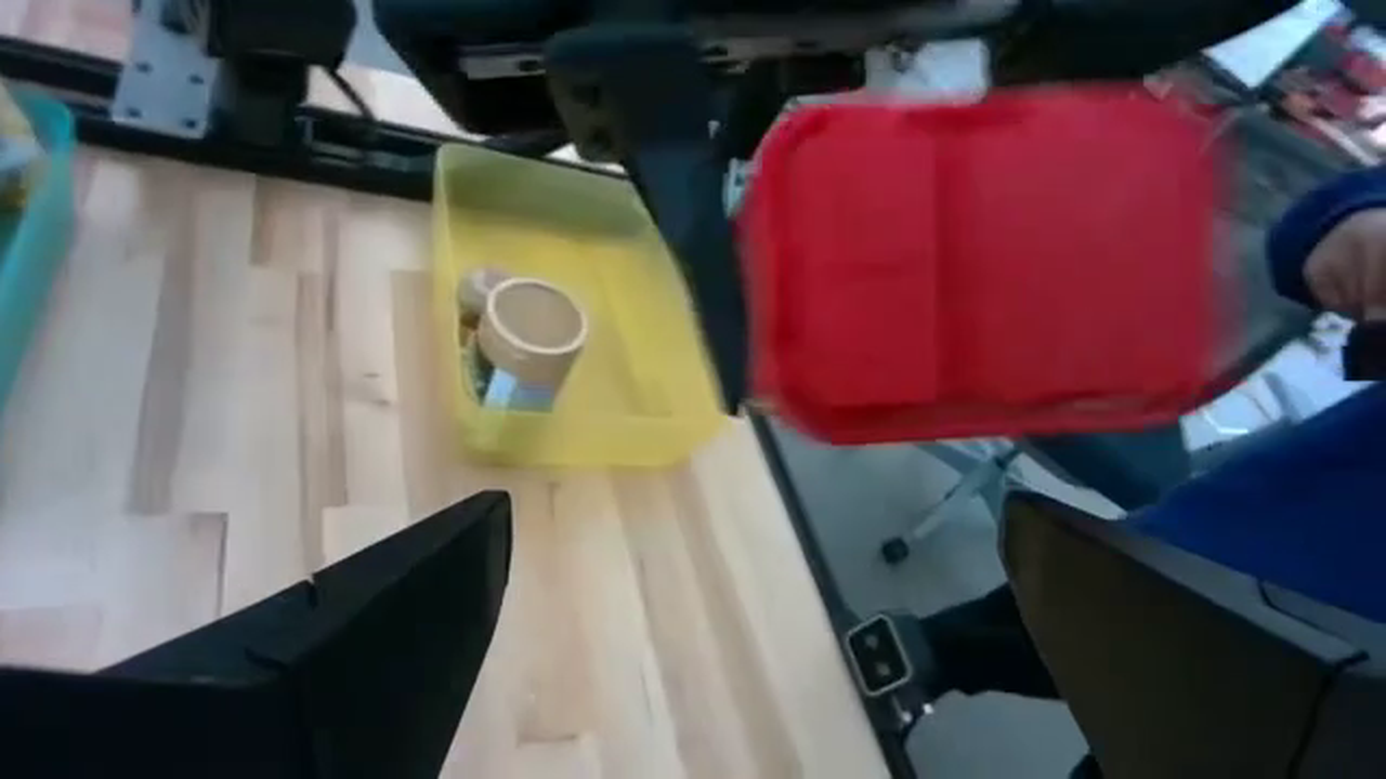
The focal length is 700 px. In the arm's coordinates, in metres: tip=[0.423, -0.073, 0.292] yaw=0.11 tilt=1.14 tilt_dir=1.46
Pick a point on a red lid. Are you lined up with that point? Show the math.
Red lid: at (979, 236)
Where the gripper would land if it went straight down: (764, 518)
Gap right in the image ~ 0.008 m
Gap up in the image ~ 0.018 m
Image right, in the arm's axes = (cos(yaw), sin(yaw)) = (cos(0.11), sin(0.11)) = (0.994, 0.110)
Image up, in the arm's axes = (-sin(yaw), cos(yaw)) = (-0.110, 0.994)
Move = gap right * image right + gap up * image up = 0.008 * (0.994, 0.110) + 0.018 * (-0.110, 0.994) = (0.006, 0.019) m
Target = tip + move = (0.423, -0.073) + (0.006, 0.019) = (0.429, -0.054) m
Length of the move = sqrt(0.006**2 + 0.019**2) = 0.01992 m
Lined up (within 0.02 m)? 0.01992 < 0.02, so yes
